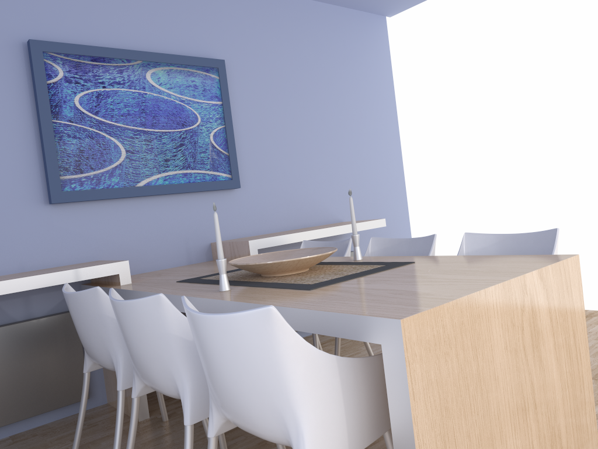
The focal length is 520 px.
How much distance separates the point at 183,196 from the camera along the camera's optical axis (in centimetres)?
344

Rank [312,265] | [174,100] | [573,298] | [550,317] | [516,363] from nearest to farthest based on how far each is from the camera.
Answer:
[516,363] < [550,317] < [573,298] < [312,265] < [174,100]

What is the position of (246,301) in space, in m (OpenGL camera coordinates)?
(-0.17, -0.25, -1.71)

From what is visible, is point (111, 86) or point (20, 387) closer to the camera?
point (20, 387)

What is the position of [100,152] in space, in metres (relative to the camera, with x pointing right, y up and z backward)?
(-1.17, 0.42, -3.04)

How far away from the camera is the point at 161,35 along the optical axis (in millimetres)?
3403

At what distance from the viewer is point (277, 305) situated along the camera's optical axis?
61.8 inches

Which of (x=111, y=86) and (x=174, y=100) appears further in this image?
(x=174, y=100)

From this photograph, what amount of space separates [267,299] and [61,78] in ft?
6.68

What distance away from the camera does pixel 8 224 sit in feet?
9.09

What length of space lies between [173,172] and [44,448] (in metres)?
1.69

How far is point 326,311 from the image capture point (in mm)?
1396

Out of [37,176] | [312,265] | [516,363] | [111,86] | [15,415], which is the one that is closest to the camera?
[516,363]

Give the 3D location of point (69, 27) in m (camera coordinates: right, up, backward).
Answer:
(-1.34, 1.15, -3.03)

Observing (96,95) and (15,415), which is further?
(96,95)

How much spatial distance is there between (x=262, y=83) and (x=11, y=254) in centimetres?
210

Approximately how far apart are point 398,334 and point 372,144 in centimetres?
363

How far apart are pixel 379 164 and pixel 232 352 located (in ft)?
12.1

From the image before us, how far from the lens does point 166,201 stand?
132 inches

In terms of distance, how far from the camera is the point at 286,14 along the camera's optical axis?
13.5 ft

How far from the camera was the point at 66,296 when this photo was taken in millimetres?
2190

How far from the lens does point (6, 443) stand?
2.63 m

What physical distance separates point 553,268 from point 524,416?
0.49m
